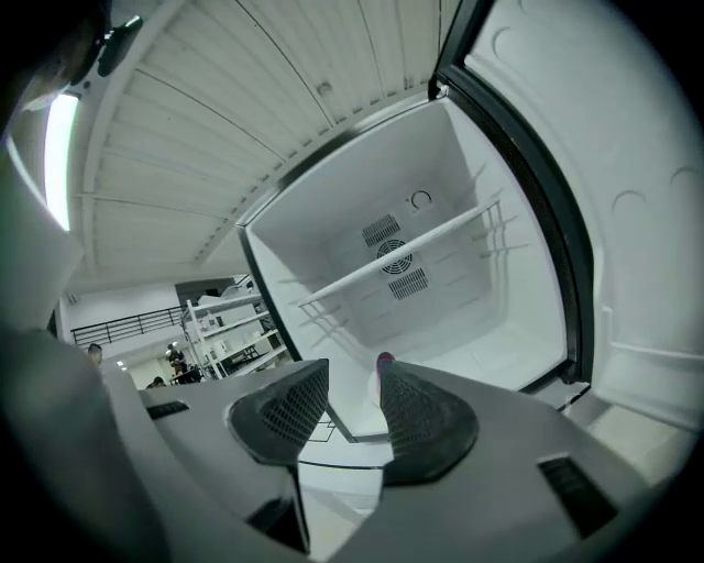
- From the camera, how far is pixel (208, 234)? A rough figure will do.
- 214 centimeters.
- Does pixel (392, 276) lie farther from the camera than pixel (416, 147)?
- Yes.
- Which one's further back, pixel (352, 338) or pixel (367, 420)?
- Pixel (352, 338).
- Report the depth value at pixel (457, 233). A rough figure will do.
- 33 centimeters.
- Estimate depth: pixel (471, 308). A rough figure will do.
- 34 centimeters.
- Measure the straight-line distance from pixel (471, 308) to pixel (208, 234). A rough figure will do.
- 333 centimeters.
